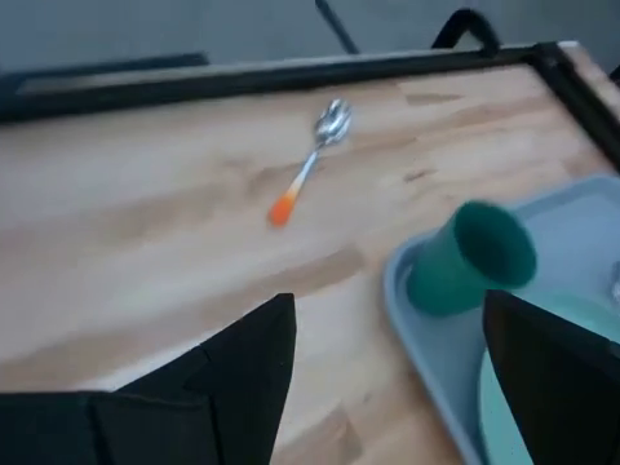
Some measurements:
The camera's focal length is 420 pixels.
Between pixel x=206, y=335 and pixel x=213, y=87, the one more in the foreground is pixel x=206, y=335.
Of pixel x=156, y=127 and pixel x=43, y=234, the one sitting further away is pixel x=156, y=127.
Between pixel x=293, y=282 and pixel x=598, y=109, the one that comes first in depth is pixel x=293, y=282.
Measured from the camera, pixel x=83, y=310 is 31.5 centimetres away.
